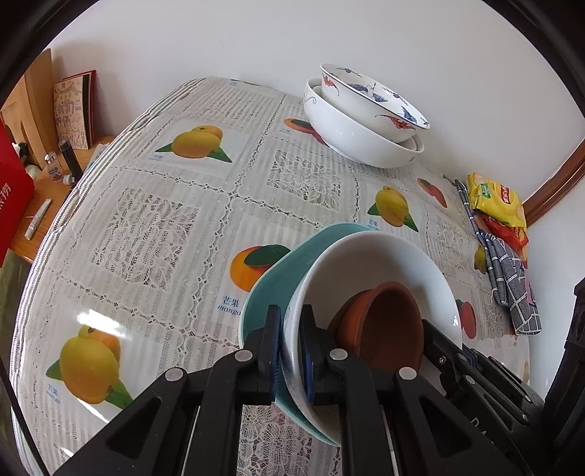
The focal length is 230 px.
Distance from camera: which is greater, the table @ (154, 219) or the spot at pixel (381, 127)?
The spot at pixel (381, 127) is farther.
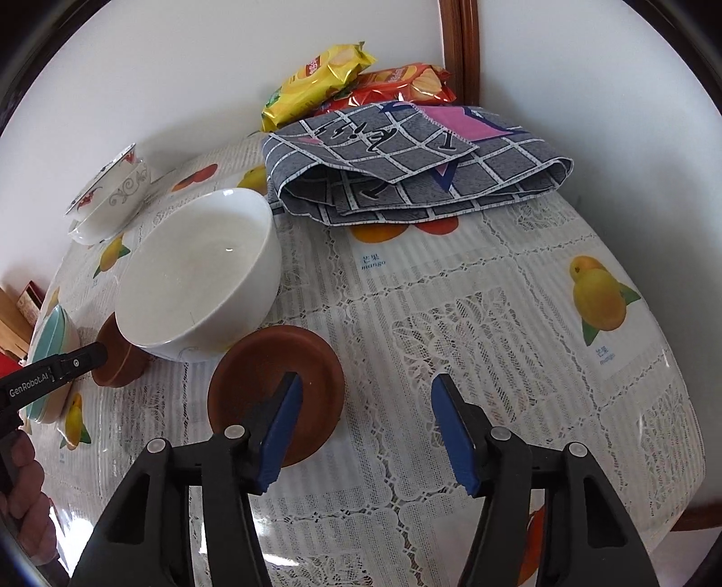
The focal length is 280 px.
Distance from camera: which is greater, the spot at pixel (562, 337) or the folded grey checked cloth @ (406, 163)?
The folded grey checked cloth @ (406, 163) is farther.
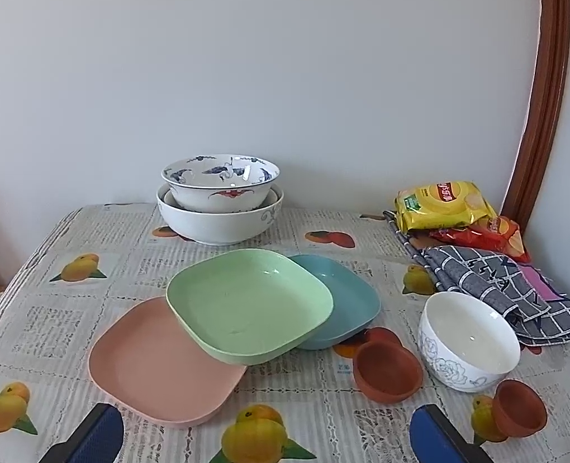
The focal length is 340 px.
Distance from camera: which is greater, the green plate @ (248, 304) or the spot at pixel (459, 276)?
The spot at pixel (459, 276) is farther.
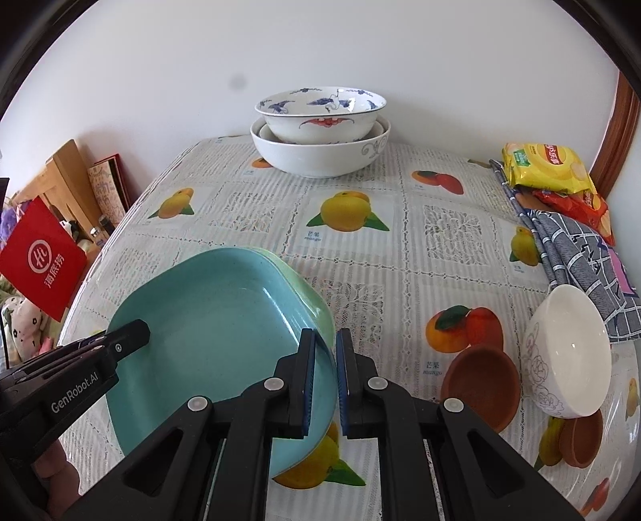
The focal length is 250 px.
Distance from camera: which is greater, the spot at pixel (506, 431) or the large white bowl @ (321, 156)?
The large white bowl @ (321, 156) is farther.
